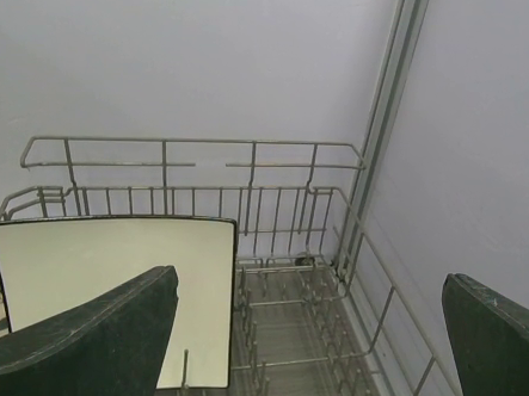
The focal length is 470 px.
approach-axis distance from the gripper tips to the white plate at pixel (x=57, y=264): 16 centimetres
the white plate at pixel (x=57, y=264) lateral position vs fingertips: left: 23 centimetres
